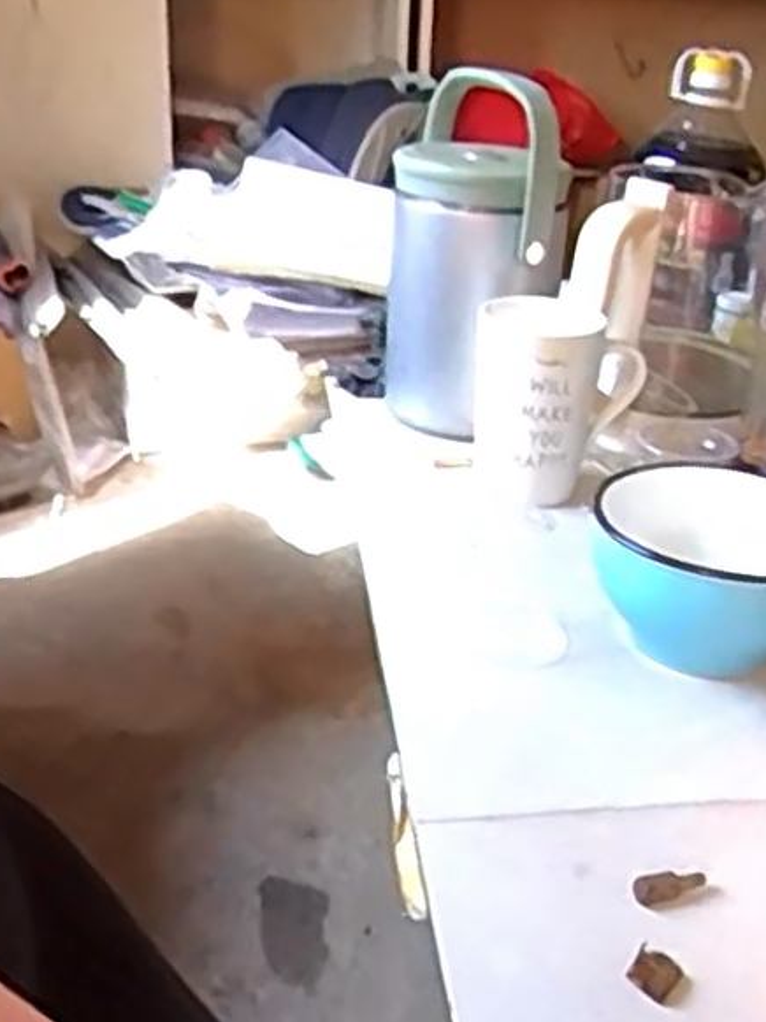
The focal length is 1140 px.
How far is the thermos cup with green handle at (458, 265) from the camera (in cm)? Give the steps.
Edge pixels: (488, 68), (468, 440)
Physical span ≈ 28.1 cm
Apparent span = √((488 − 468)² + (440 − 68)²) = 373 px
Depth = focal length × physical span ÷ apparent span = 1140 × 28.1 ÷ 373 = 85.9 cm
